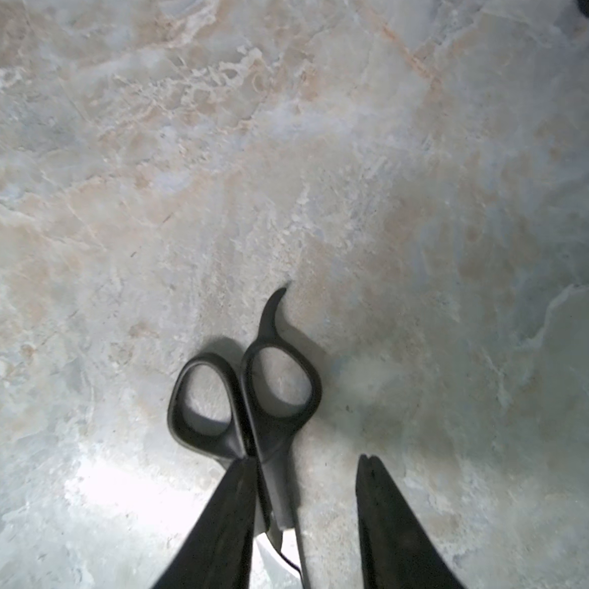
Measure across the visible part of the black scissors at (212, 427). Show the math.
Actual size ≈ 4.6 cm
Edge pixels: (168, 423), (293, 436)
Size in pixels = sqrt((293 - 168)^2 + (436 - 423)^2) = 126 px
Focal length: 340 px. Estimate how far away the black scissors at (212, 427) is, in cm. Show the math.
Distance = focal length * actual size / size in pixels = 340 * 4.6 / 126 = 12.4 cm
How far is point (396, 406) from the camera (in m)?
0.122
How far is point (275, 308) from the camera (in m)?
0.123
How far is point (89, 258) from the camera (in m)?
0.125
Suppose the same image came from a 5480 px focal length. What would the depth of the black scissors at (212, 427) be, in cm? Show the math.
Distance = focal length * actual size / size in pixels = 5480 * 4.6 / 126 = 200.1 cm
